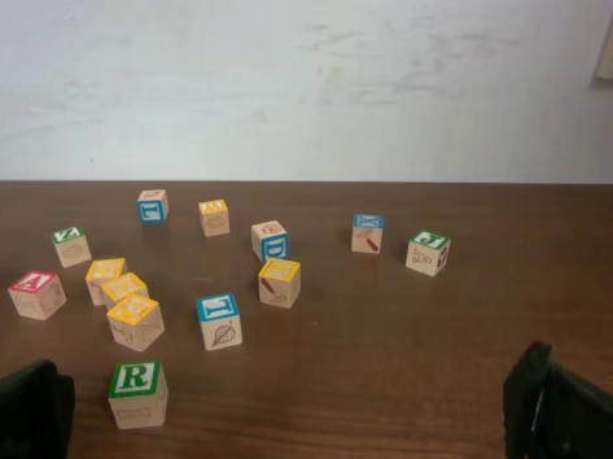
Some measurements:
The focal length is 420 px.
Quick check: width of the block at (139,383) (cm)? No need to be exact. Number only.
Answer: 4
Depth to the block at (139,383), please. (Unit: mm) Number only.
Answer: 274
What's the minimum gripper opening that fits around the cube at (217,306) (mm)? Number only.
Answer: 29
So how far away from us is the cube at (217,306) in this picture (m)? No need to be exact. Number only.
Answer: 0.34
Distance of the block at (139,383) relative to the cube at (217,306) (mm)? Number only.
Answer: 86
